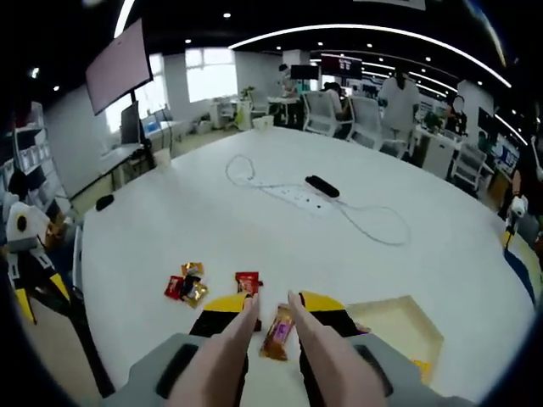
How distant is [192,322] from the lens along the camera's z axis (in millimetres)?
215

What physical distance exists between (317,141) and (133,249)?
0.867 meters

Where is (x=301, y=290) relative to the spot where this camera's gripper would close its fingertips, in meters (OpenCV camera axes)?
(0.031, 0.071, 0.134)

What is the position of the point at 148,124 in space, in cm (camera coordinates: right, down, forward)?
(-174.1, -119.6, 183.3)

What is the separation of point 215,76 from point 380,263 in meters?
5.697

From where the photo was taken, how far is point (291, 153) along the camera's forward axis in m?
0.693

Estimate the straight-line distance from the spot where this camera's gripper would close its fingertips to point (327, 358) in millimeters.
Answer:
84

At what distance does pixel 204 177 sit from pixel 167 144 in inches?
95.86

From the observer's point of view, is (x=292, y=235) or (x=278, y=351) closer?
(x=278, y=351)

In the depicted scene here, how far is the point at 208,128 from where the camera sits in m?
4.253

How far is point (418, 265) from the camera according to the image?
26.6 centimetres

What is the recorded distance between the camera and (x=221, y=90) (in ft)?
13.933

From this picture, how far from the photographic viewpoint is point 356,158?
2.192 ft

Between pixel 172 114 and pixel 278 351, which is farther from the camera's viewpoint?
pixel 172 114

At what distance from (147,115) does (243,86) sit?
2985 millimetres

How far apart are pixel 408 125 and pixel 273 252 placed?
209.4 cm

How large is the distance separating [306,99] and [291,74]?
1.914 meters

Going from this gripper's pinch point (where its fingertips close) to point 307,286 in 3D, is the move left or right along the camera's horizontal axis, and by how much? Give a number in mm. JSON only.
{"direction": "right", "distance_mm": 42}

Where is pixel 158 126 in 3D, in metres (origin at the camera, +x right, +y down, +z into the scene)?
(-1.643, -1.183, 1.953)

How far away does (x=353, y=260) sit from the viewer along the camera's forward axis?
29.9cm

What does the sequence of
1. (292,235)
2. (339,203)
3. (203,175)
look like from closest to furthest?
(292,235) → (339,203) → (203,175)

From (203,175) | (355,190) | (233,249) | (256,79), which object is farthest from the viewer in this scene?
(256,79)

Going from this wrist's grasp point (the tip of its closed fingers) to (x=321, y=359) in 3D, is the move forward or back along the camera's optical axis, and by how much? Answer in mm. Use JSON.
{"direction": "back", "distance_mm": 79}

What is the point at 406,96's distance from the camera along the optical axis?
1224mm

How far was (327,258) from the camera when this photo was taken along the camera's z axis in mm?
308

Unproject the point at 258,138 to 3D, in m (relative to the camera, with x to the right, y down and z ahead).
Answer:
(-0.084, -0.374, 0.885)
